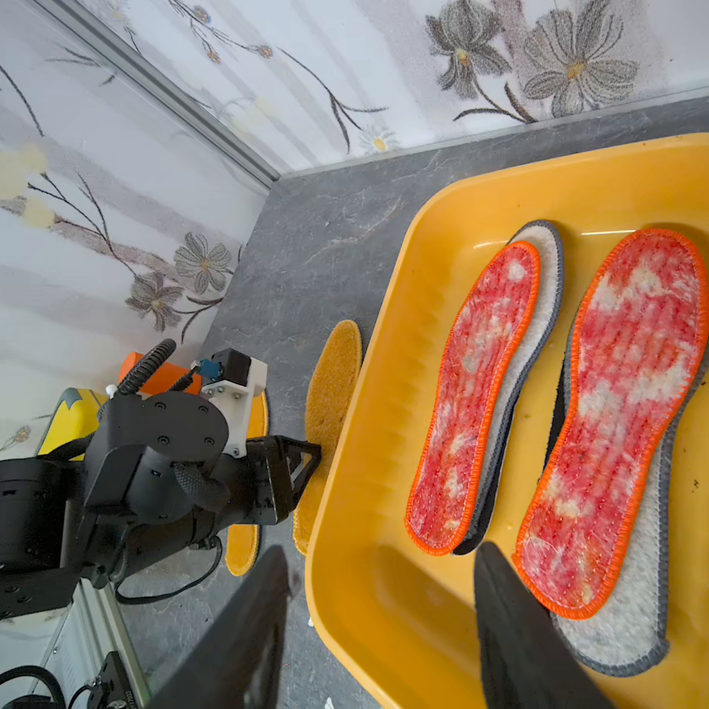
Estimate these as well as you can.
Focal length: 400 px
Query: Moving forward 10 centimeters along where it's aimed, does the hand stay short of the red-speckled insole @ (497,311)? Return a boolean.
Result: true
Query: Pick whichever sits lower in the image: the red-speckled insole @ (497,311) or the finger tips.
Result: the finger tips
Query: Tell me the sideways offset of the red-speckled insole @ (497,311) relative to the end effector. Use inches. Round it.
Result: 4 inches to the right
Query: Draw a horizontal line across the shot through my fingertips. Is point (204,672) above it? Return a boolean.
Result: false
